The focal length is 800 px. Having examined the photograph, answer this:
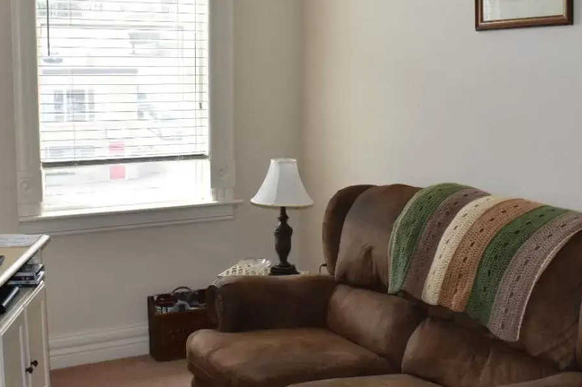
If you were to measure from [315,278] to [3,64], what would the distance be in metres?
1.73

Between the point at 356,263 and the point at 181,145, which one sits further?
the point at 181,145

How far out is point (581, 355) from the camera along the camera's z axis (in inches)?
91.2

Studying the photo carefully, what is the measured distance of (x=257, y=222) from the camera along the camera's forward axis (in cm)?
442

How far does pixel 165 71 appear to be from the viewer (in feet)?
13.3

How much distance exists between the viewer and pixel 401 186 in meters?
3.24

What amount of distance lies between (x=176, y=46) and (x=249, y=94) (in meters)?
0.48

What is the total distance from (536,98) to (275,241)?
1.60 metres

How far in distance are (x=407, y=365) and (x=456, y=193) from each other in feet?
2.13

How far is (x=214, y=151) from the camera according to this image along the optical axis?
4.20m

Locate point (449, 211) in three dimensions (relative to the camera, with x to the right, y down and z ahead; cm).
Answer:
(56, 7, 289)

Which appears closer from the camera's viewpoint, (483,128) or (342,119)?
(483,128)

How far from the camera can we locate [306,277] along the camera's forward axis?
11.1 feet

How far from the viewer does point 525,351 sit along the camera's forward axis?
253 cm

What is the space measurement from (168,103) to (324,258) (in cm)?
114

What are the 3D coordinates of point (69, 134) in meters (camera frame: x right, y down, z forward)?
(-1.07, -0.28, 3.83)

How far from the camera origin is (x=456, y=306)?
2.66 m

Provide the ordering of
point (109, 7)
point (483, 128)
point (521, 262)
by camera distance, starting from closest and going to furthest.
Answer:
point (521, 262), point (483, 128), point (109, 7)

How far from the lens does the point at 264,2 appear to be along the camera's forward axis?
14.0 ft

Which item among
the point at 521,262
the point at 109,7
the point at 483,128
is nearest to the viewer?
the point at 521,262

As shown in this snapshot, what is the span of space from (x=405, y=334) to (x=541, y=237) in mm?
682

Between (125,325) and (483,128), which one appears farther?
(125,325)

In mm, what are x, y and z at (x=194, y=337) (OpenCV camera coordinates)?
(-376, 563, 3121)
